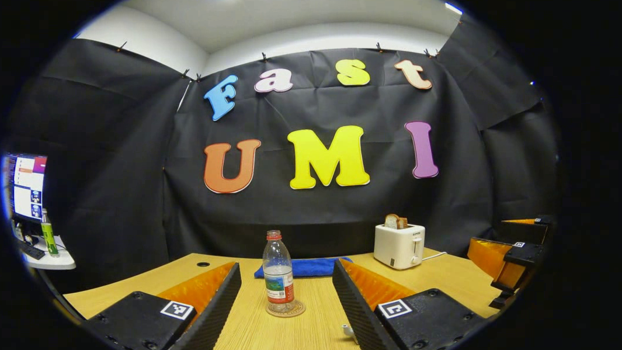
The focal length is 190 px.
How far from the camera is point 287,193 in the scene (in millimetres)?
678

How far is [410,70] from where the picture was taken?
2.371ft

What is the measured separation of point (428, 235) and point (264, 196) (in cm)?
69.1

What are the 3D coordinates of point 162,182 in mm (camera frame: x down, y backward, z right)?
(24, -664, -681)

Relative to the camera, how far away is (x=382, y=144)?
704 millimetres

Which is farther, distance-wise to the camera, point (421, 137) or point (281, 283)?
point (421, 137)

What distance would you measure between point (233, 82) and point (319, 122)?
610mm

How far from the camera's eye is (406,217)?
2.121 ft

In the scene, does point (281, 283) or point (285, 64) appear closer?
point (281, 283)

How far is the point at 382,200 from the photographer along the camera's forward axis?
2.146 feet

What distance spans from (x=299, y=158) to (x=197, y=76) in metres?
1.08

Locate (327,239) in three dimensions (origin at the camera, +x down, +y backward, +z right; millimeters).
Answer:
(265, -639, 64)

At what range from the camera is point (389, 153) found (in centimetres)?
69.0

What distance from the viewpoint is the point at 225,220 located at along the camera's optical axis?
0.66 meters

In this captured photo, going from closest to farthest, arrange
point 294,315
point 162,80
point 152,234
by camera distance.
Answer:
1. point 294,315
2. point 152,234
3. point 162,80

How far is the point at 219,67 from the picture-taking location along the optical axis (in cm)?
100.2

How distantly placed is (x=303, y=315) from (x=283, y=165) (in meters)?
0.58
